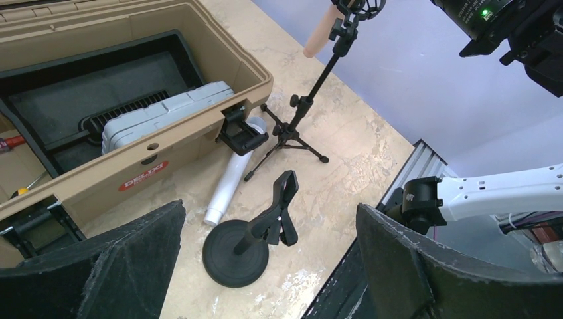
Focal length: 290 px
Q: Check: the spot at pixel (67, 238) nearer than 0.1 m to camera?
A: no
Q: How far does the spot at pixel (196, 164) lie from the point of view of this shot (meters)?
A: roughly 0.528 m
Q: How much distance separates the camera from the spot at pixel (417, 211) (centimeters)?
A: roughly 49.0 cm
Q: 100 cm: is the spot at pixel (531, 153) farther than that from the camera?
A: no
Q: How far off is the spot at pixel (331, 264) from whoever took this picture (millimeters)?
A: roughly 527 mm
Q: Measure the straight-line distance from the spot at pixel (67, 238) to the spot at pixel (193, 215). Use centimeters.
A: roughly 20.2 cm
